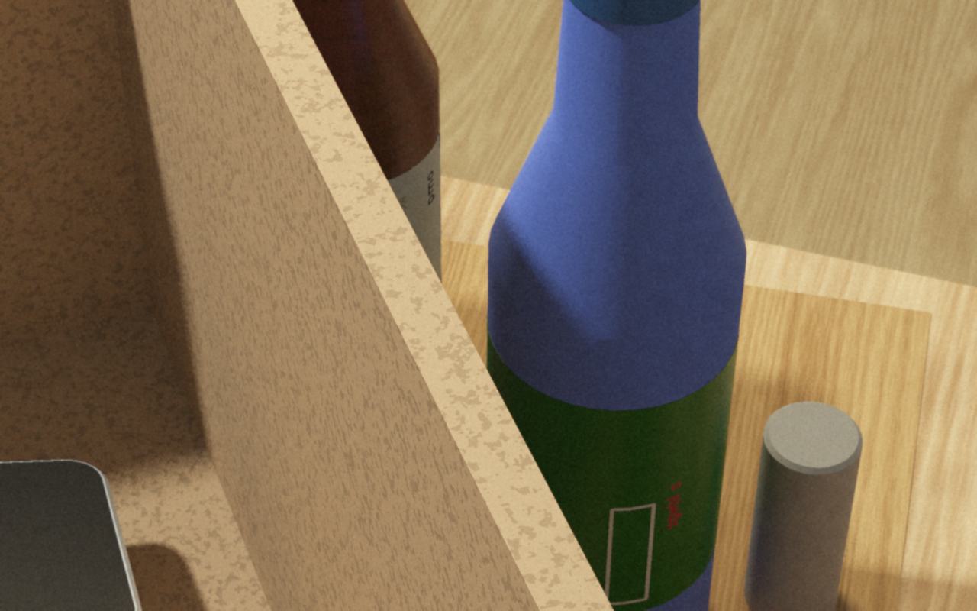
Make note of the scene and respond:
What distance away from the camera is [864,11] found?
196.4 centimetres

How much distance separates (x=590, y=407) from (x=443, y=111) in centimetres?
132.7

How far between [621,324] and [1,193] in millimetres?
227

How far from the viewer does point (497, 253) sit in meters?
0.552

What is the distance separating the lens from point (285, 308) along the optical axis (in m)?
0.522

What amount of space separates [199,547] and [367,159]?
24.0 cm

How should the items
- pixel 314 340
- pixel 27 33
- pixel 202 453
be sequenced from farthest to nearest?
pixel 202 453
pixel 27 33
pixel 314 340

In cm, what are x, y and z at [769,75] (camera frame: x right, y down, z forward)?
(22.1, -18.1, 190.3)

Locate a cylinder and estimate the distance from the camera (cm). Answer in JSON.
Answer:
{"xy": [802, 508], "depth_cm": 61.8}

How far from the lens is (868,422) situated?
0.709 meters

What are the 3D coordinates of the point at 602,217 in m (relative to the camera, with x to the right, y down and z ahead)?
(0.025, -0.019, 0.526)

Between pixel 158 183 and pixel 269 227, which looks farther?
pixel 158 183

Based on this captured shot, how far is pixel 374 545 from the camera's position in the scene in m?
0.493

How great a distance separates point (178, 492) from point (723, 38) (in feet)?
4.300

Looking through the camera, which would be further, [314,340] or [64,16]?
[64,16]

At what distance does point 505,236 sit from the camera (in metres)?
0.549

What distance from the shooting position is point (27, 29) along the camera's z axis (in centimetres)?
65.1

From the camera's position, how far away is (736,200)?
5.896 ft
